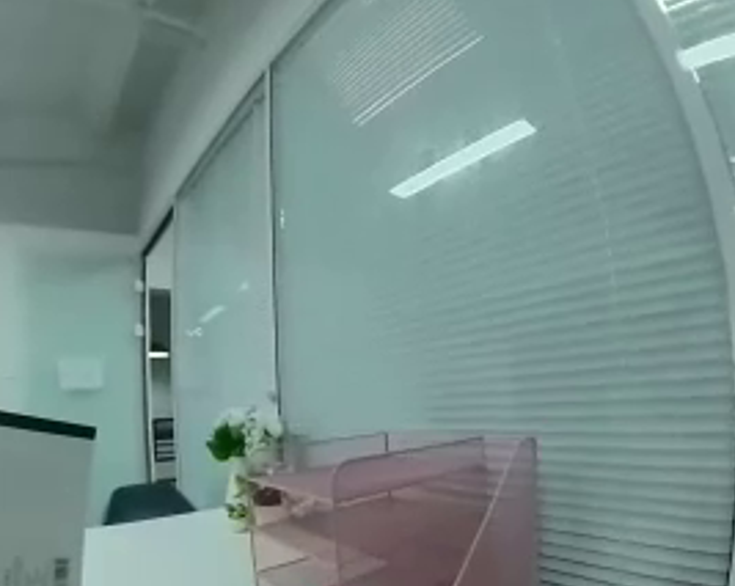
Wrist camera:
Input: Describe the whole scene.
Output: This is an office space seen from a tilted, low viewpoint beside a white desk. Tall glass partitions with blinds run along one side and reflect the ceiling lights. Desk items stand in front of the glass, and a doorway is visible farther back.
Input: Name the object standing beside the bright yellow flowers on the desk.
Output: The flowers are white, not yellow; a pinkish clear organizer is beside them.
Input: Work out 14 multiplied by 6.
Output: 84
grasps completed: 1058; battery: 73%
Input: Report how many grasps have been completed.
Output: 1058 grasps
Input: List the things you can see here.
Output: A translucent pink desk organizer, flowers with green leaves, a white desk, a dark chair, glass partitions with blinds, and part of a pale panel with a dark top edge.
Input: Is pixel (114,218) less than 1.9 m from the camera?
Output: No
